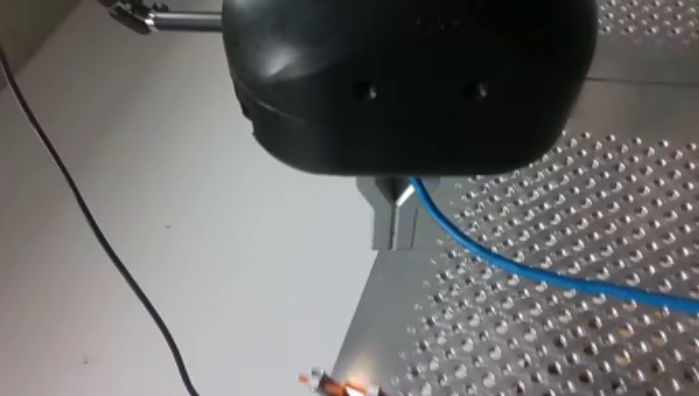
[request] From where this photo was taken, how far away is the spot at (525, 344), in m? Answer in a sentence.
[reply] It's 0.358 m away.
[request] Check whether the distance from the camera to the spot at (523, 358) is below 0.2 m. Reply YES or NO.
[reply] NO.
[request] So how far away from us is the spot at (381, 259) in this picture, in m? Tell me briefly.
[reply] Around 0.425 m.
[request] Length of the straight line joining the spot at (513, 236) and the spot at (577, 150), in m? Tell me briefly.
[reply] Around 0.101 m.
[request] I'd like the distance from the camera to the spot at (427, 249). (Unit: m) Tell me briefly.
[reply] Looks like 0.419 m.
